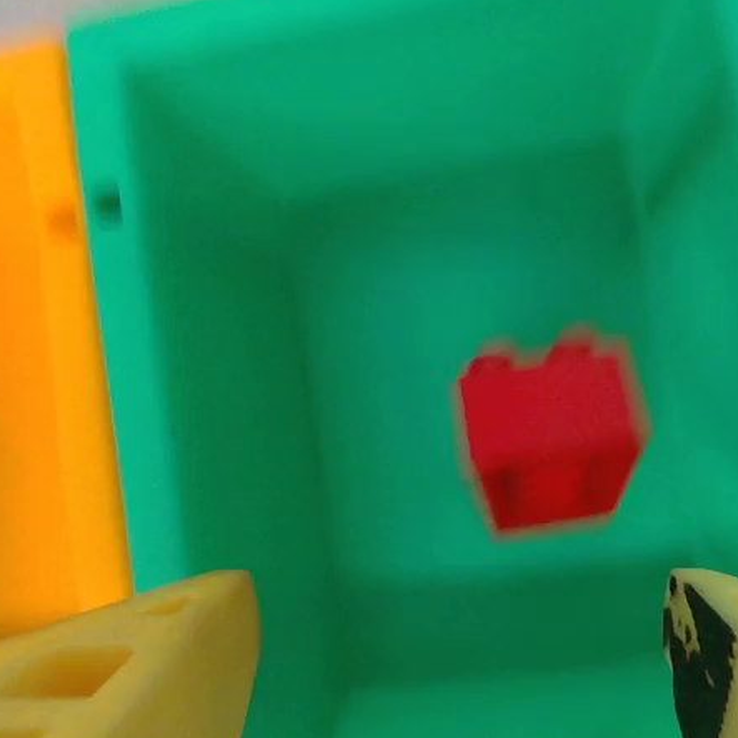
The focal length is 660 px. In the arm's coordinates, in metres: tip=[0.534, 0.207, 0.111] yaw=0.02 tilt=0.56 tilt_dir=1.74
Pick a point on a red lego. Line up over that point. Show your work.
Red lego: pixel (553, 427)
Where the gripper would land: (487, 516)
Gap right in the picture ≈ 0.015 m
Gap up in the picture ≈ 0.025 m
Picture right, in the arm's axes = (cos(yaw), sin(yaw)) = (cos(0.02), sin(0.02)) = (1.000, 0.020)
Picture up, in the arm's axes = (-sin(yaw), cos(yaw)) = (-0.020, 1.000)
Move = gap right * picture right + gap up * picture up = 0.015 * (1.000, 0.020) + 0.025 * (-0.020, 1.000) = (0.014, 0.025) m
Goal = tip + move = (0.534, 0.207) + (0.014, 0.025) = (0.548, 0.232) m
Distance to move = sqrt(0.014^2 + 0.025^2) = 0.029 m
Already lined up (within 0.02 m)? 0.029 >= 0.02, so no
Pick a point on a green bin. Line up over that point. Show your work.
Green bin: pixel (365, 174)
Where the gripper would land: (487, 516)
Gap right in the picture ≈ -0.030 m
Gap up in the picture ≈ 0.093 m
Picture right, in the arm's axes = (cos(yaw), sin(yaw)) = (cos(0.02), sin(0.02)) = (1.000, 0.020)
Picture up, in the arm's axes = (-sin(yaw), cos(yaw)) = (-0.020, 1.000)
Move = gap right * picture right + gap up * picture up = -0.030 * (1.000, 0.020) + 0.093 * (-0.020, 1.000) = (-0.032, 0.092) m
Goal = tip + move = (0.534, 0.207) + (-0.032, 0.092) = (0.502, 0.299) m
Distance to move = sqrt((-0.032)^2 + 0.092^2) = 0.097 m
Already lined up (within 0.02 m)? 0.097 >= 0.02, so no
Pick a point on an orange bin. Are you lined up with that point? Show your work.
Orange bin: pixel (25, 540)
Where the gripper would land: (487, 516)
Gap right in the picture ≈ -0.138 m
Gap up in the picture ≈ -0.008 m
Picture right, in the arm's axes = (cos(yaw), sin(yaw)) = (cos(0.02), sin(0.02)) = (1.000, 0.020)
Picture up, in the arm's axes = (-sin(yaw), cos(yaw)) = (-0.020, 1.000)
Move = gap right * picture right + gap up * picture up = -0.138 * (1.000, 0.020) + (-0.008) * (-0.020, 1.000) = (-0.138, -0.011) m
Goal = tip + move = (0.534, 0.207) + (-0.138, -0.011) = (0.396, 0.196) m
Distance to move = sqrt((-0.138)^2 + (-0.011)^2) = 0.138 m
Lined up (within 0.02 m)? 0.138 >= 0.02, so no
